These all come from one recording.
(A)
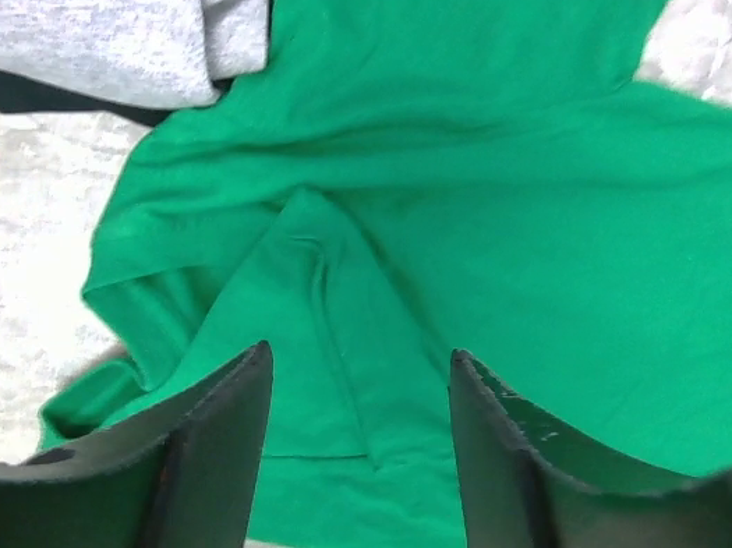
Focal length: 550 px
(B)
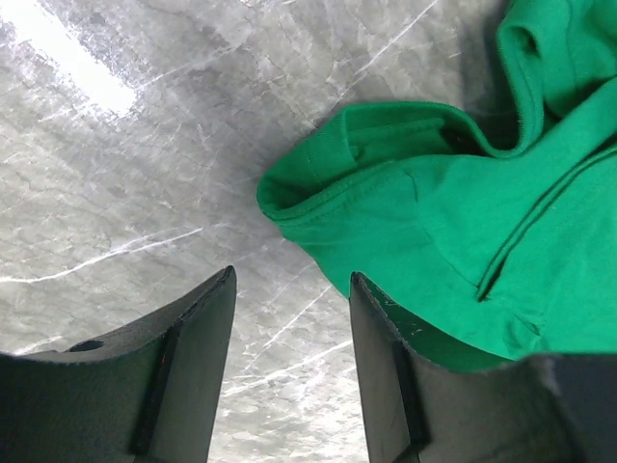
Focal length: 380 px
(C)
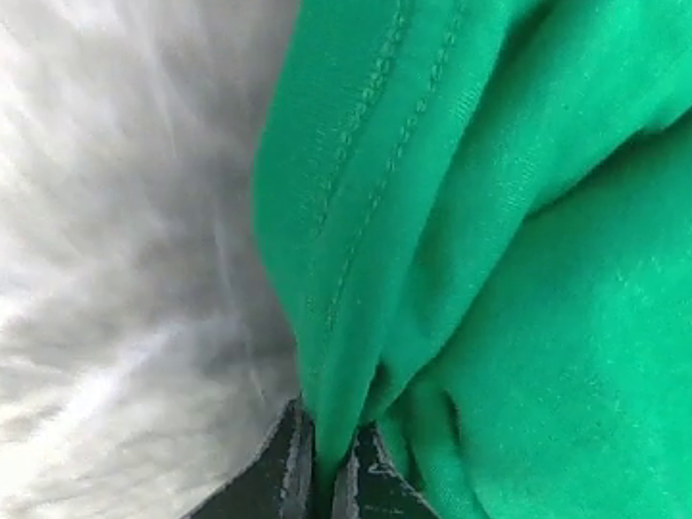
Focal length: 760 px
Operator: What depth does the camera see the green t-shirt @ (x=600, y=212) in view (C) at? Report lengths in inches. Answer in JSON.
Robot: {"value_in": 5.7}
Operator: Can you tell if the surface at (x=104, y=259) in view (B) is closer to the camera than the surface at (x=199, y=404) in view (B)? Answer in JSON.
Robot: {"value": false}
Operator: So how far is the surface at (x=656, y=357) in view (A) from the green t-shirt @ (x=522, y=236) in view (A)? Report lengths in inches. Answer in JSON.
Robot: {"value_in": 4.6}
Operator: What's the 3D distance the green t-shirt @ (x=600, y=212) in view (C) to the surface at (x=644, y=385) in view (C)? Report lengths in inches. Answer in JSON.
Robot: {"value_in": 1.4}
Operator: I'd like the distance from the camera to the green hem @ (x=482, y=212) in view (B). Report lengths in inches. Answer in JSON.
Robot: {"value_in": 8.0}
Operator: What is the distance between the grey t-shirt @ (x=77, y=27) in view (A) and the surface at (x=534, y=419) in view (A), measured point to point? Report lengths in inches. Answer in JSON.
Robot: {"value_in": 7.2}
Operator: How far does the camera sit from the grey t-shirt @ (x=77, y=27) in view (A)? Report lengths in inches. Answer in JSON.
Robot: {"value_in": 7.1}
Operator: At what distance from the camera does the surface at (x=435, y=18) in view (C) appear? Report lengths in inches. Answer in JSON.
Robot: {"value_in": 4.8}
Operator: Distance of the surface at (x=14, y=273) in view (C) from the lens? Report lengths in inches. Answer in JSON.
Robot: {"value_in": 5.2}
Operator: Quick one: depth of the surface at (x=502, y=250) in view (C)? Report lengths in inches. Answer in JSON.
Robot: {"value_in": 5.6}
